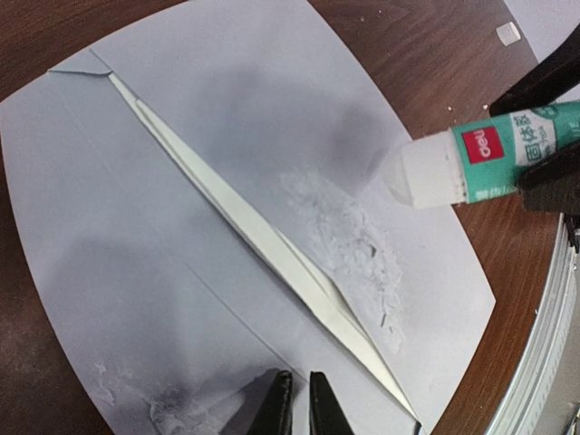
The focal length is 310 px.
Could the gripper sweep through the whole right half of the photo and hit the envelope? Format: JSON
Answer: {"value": "no"}
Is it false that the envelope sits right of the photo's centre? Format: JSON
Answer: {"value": "yes"}
